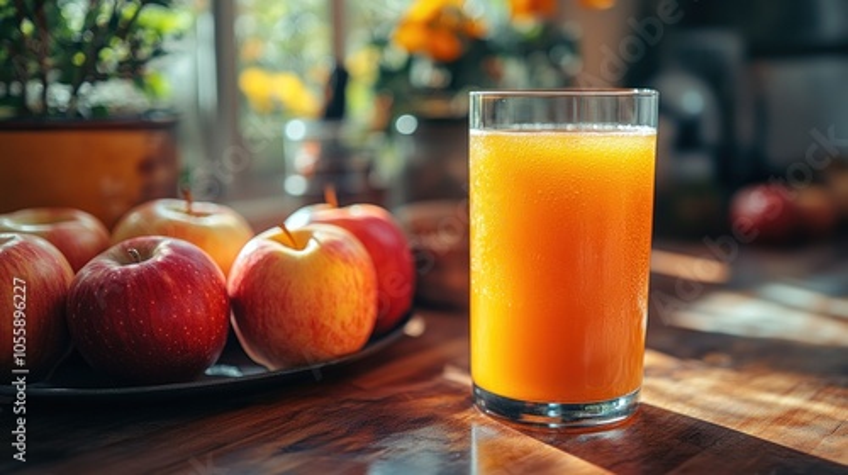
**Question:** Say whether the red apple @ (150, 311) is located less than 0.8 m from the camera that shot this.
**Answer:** yep

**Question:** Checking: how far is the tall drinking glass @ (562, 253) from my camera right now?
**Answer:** Somewhere near 0.591 m.

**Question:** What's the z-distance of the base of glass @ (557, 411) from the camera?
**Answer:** 0.602 m.

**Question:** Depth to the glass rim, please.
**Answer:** 0.591 m.

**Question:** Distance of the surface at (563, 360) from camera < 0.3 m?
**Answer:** nope

